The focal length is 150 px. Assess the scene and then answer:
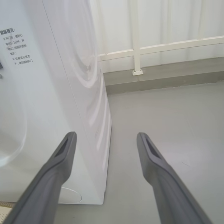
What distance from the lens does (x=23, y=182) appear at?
1.278 feet

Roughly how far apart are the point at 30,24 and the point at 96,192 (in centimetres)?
39.1

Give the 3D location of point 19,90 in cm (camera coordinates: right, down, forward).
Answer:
(-14.9, -3.5, 23.9)

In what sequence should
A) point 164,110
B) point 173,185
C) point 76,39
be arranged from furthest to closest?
point 164,110 > point 76,39 > point 173,185

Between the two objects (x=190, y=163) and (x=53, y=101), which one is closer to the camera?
(x=53, y=101)

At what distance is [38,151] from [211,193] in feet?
1.636

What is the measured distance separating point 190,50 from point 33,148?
1.217m

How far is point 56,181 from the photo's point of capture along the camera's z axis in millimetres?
70

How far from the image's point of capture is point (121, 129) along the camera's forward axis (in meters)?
0.761

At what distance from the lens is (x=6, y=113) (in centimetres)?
28.6

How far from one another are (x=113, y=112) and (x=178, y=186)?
842mm

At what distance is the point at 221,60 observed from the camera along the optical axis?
111.3 cm

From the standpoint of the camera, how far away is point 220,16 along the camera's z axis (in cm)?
97.6

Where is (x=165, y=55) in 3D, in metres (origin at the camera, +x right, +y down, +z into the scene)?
(0.383, -0.409, 1.167)

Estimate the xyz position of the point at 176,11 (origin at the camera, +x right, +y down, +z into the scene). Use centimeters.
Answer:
(38.5, -60.6, 97.6)

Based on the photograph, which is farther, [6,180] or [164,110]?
[164,110]

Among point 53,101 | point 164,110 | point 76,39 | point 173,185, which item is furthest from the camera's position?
point 164,110

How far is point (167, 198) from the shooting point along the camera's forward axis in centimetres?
6.2

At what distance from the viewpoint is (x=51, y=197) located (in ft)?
0.203

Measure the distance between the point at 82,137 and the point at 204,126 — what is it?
59.4 centimetres

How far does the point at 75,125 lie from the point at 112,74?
38.24 inches

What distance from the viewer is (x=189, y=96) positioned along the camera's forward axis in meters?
0.922

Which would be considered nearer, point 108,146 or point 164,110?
point 108,146
